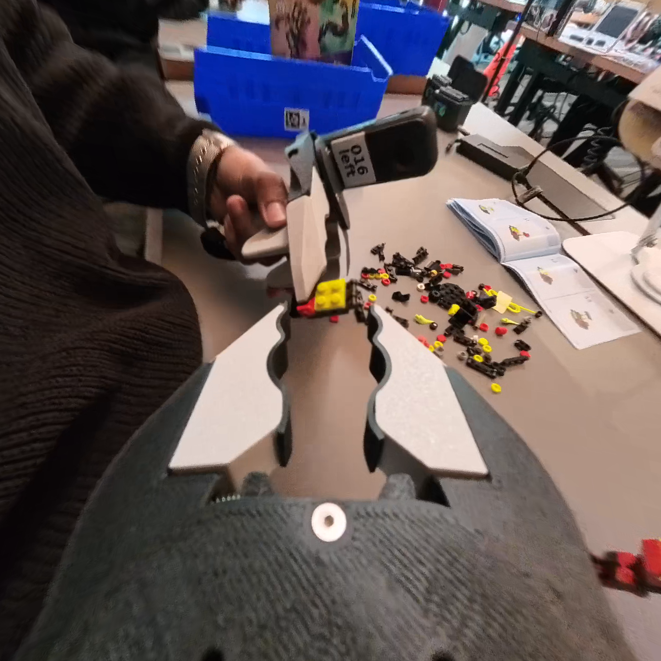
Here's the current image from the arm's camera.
**depth from camera for the surface at (59, 292)
Tell me briefly.**
Depth: 0.172 meters.

**depth from camera for the surface at (27, 437)
Tell me briefly.**
Depth: 0.125 meters.

**depth from camera for the surface at (192, 417)
Tell me briefly.**
Depth: 0.074 meters.

**depth from camera for the surface at (498, 218)
Tell me briefly.**
Depth: 0.392 meters.

